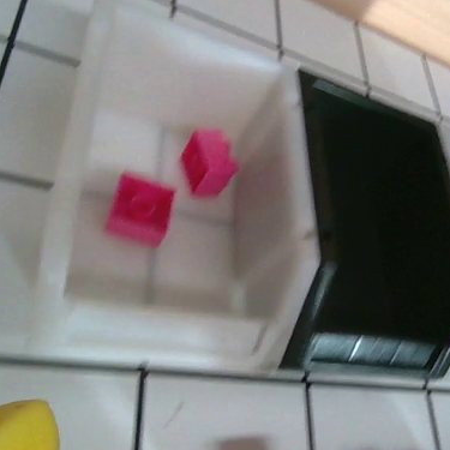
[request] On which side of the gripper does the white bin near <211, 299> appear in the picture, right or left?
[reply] left
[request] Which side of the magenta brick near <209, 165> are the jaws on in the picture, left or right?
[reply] right
